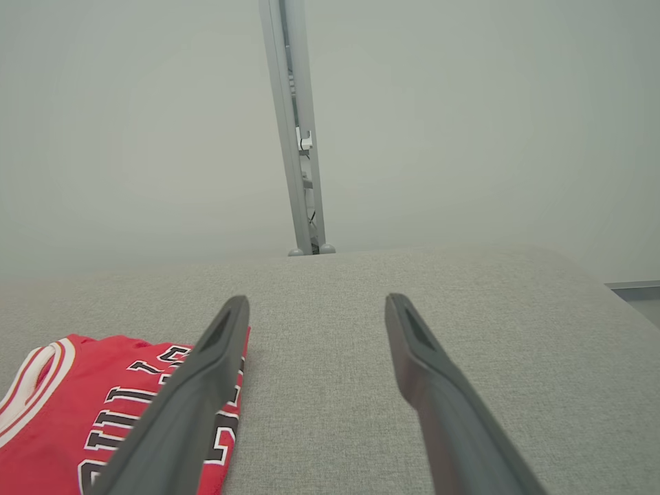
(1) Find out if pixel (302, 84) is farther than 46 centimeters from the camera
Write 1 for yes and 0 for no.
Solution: 1
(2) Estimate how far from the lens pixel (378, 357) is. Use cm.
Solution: 30.2
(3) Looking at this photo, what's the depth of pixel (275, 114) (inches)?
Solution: 27.5
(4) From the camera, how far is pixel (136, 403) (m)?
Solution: 0.227
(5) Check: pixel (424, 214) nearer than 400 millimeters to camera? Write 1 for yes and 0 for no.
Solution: 0
